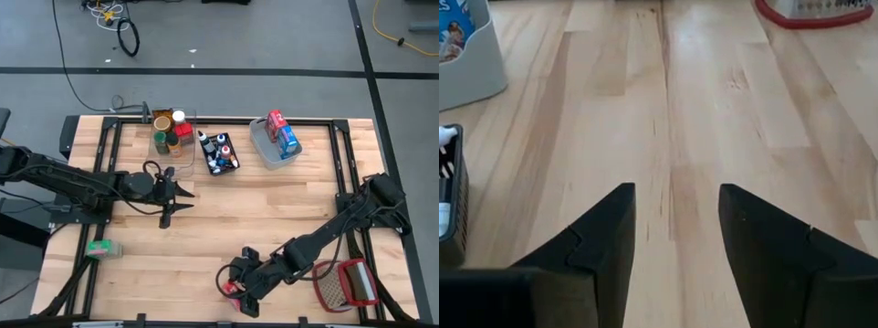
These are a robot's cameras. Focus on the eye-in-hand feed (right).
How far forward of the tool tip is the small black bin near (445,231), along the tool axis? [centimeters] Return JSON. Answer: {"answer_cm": 10}
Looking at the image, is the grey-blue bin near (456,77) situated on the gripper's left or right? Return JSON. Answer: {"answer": "left"}
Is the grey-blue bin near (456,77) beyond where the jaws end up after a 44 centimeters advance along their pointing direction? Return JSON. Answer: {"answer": false}
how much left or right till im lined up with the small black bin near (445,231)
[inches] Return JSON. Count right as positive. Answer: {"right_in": -6}
